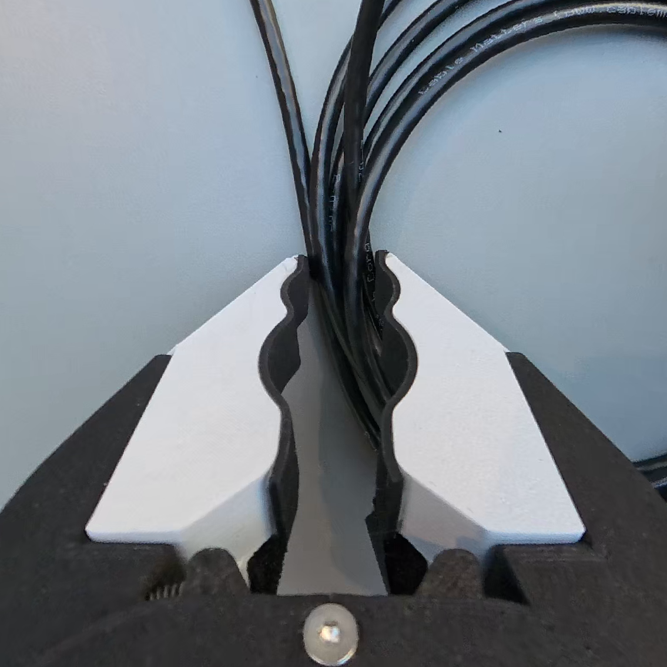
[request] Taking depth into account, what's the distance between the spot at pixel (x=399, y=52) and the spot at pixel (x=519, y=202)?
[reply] 0.059 m
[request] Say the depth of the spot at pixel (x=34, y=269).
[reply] 0.156 m
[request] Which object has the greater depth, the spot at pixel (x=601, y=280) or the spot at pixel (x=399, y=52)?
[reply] The spot at pixel (x=601, y=280)
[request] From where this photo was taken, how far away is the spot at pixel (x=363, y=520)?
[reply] 0.179 m
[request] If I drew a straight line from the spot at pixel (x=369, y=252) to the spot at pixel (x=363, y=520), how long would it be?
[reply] 0.098 m
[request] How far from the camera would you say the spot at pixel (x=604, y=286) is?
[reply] 0.155 m
